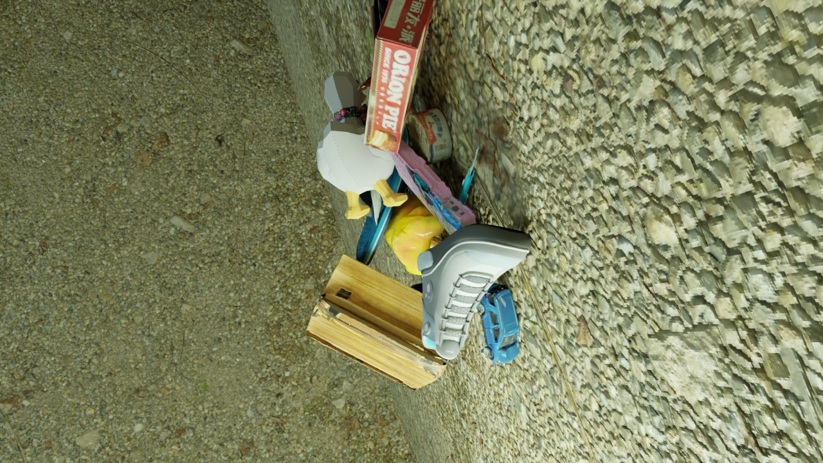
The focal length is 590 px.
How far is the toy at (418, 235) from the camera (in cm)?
113.8
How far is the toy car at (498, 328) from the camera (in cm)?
86.7
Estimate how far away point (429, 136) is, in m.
0.922
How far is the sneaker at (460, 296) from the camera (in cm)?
79.1
